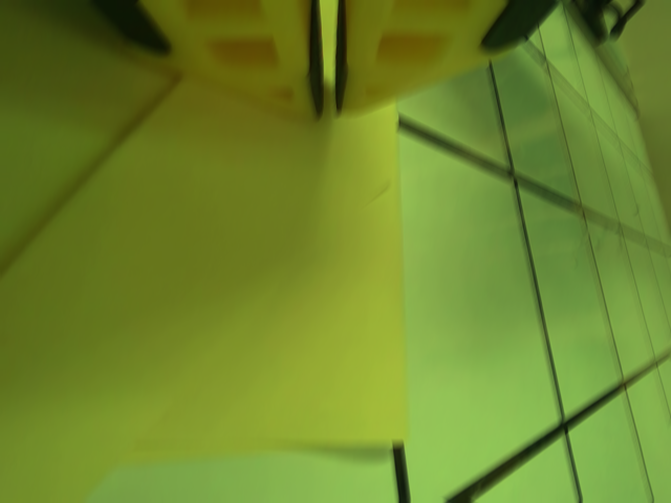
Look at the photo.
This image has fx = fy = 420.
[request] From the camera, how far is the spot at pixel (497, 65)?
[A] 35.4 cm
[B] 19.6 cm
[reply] B
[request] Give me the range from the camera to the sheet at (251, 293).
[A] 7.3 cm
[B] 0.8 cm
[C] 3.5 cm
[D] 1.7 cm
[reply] A
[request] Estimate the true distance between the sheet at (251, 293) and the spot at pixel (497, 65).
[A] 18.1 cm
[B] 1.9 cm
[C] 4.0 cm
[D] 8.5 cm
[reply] A
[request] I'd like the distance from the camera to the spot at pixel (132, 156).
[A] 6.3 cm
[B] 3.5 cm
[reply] A
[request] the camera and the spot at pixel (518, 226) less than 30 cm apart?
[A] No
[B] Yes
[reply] B
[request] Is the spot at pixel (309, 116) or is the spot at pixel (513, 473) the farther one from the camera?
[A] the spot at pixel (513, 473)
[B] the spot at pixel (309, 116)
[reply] A
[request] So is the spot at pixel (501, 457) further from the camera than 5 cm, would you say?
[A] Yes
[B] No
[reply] A
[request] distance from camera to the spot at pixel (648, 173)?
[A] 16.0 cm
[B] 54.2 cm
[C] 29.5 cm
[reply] B
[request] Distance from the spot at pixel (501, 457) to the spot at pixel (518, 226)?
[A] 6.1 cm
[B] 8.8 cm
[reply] B
